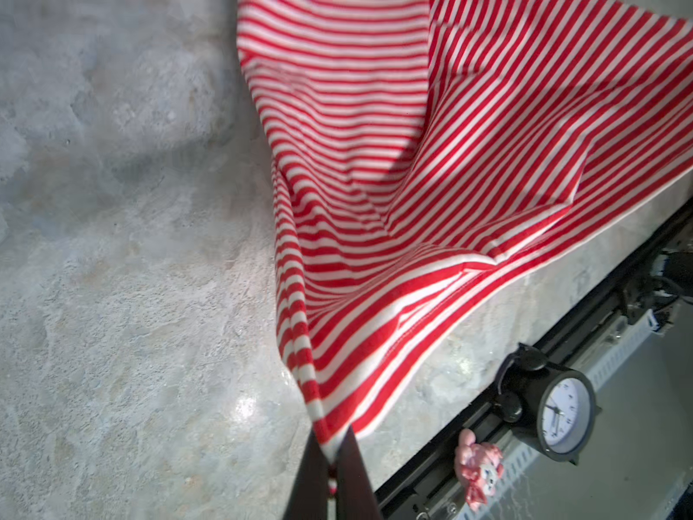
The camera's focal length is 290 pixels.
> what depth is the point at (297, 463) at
10.8in
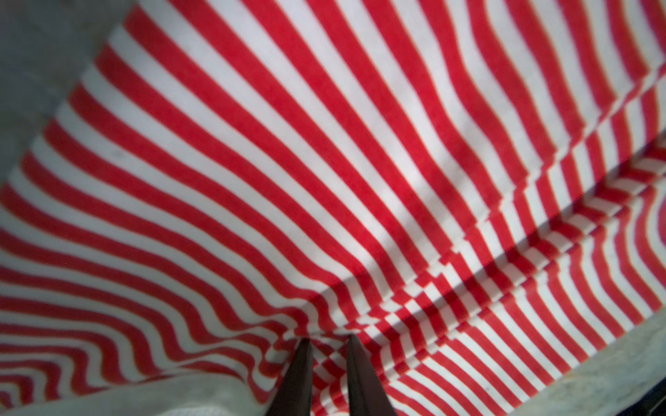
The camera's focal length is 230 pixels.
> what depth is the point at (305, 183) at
2.7in
